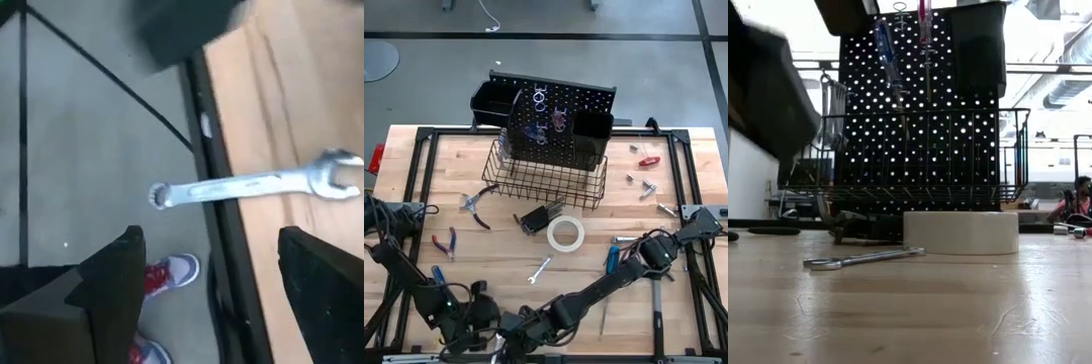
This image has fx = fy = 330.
(1) remaining gripper advance to the silver wrench seen at (258, 186)?
[a] 5.4 centimetres [b] 10.0 centimetres [c] 18.3 centimetres [d] 3.0 centimetres
Solution: [a]
(2) Is the silver wrench seen at (258, 186) leftward or rightward of the gripper?
[a] left [b] right
Solution: [b]
